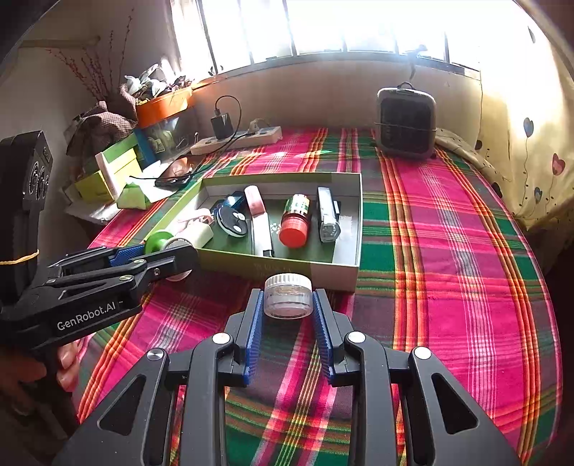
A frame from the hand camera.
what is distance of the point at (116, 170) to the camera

The camera is separated from the point at (116, 170) by 47.8 cm.

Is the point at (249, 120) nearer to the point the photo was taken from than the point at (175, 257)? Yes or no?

no

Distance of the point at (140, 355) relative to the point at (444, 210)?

distance from the point at (444, 210) to the point at (140, 355) is roughly 38.9 cm

